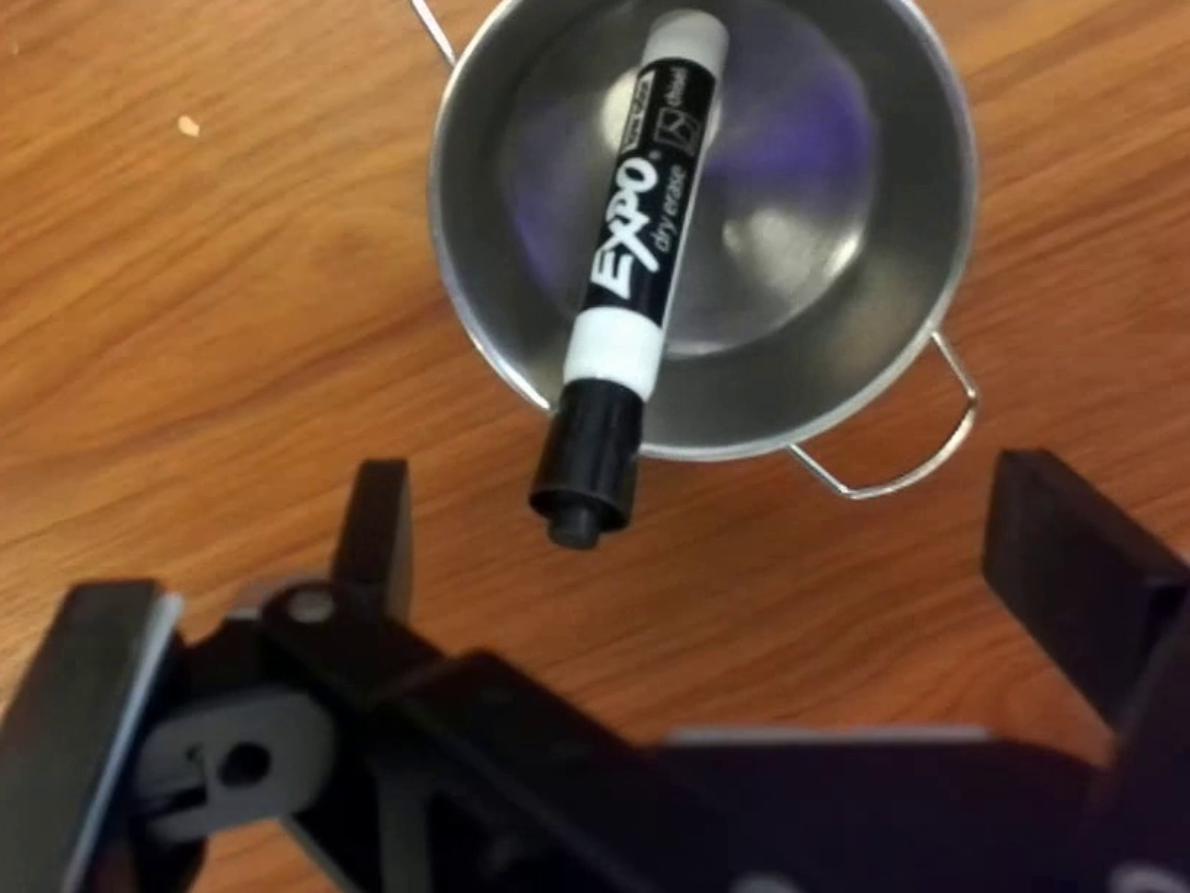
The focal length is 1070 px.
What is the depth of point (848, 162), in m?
0.236
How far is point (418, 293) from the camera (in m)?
0.276
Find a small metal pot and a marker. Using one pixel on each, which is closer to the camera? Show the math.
Small metal pot: at (839, 181), depth ≈ 24.1 cm
Marker: at (580, 487), depth ≈ 17.0 cm
Depths: 17.0 < 24.1
Answer: marker
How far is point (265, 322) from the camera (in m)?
0.283
